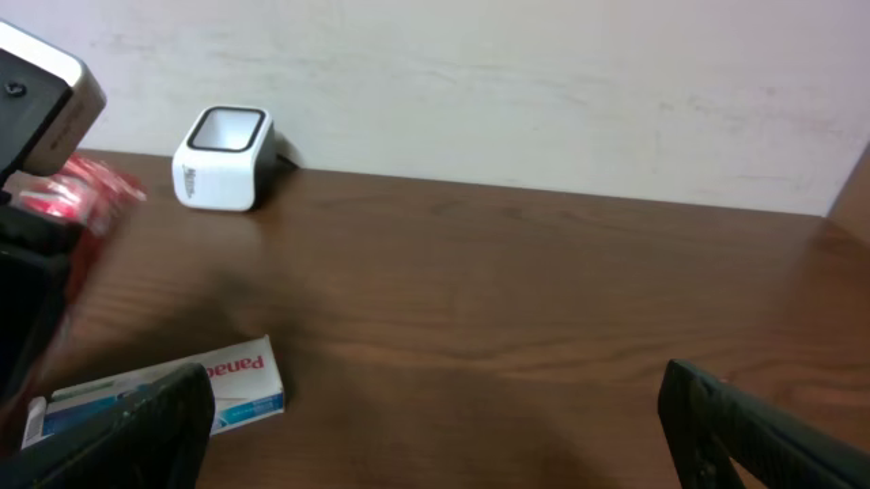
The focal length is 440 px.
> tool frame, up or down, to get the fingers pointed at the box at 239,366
Down
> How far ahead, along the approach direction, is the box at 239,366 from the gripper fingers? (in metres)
Roughly 0.140 metres
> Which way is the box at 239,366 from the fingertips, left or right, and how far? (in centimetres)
Left: 11.8 centimetres
